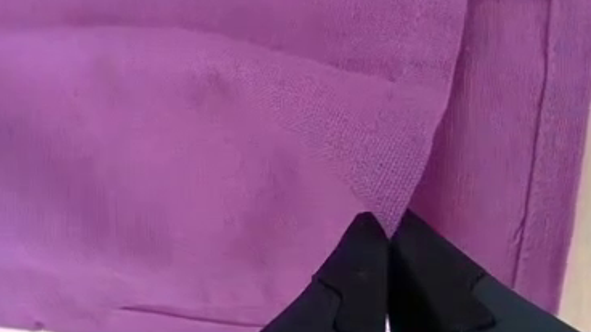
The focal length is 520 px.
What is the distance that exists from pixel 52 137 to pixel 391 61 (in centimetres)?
10.3

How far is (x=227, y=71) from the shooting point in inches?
5.42

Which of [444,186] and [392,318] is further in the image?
[444,186]

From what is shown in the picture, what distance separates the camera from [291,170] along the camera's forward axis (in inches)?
5.37

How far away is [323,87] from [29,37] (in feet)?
0.29

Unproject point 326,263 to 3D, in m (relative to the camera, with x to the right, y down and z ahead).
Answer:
(0.005, 0.015, 0.081)

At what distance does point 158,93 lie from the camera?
0.476ft

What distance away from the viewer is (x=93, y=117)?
154mm

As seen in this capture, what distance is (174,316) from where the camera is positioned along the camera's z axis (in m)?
0.17

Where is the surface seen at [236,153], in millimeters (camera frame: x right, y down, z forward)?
(-16, -4, 142)

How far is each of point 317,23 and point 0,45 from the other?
0.318ft

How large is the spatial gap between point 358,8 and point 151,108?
0.06 m

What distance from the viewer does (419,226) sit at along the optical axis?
9.8cm

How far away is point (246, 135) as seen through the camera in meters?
0.14

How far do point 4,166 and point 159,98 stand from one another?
0.06 meters

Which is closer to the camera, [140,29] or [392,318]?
[392,318]

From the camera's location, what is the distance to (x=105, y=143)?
15.5cm

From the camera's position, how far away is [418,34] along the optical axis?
0.13m

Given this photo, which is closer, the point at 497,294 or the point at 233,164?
the point at 497,294

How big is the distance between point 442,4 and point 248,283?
93 mm

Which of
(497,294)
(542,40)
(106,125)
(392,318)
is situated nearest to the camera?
(497,294)

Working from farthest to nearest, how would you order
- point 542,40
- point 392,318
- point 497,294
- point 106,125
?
point 106,125
point 542,40
point 392,318
point 497,294

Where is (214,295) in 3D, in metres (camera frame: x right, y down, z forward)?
(-0.024, 0.039, 0.158)
